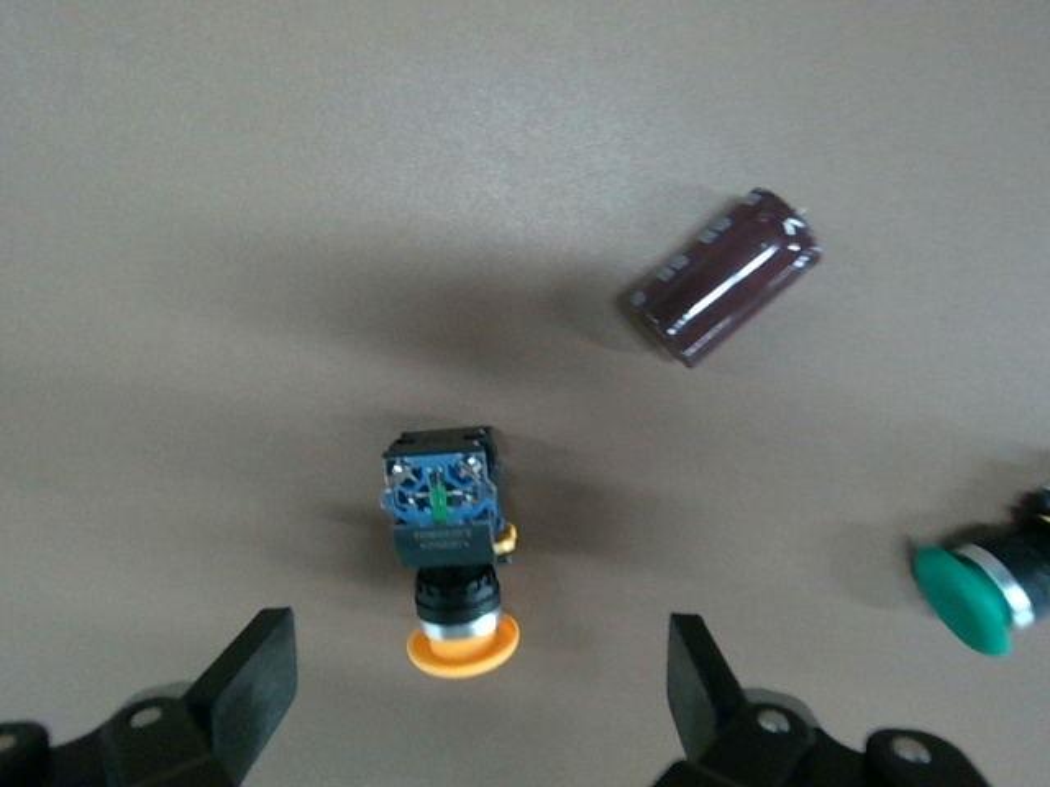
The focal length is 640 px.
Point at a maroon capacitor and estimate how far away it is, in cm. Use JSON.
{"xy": [724, 279], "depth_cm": 18.6}
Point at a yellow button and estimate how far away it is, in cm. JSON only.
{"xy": [445, 548], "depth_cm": 20.3}
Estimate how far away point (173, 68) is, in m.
0.19
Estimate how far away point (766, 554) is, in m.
0.23
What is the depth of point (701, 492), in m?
0.23
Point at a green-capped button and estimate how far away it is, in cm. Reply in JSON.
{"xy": [976, 594], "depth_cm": 20.8}
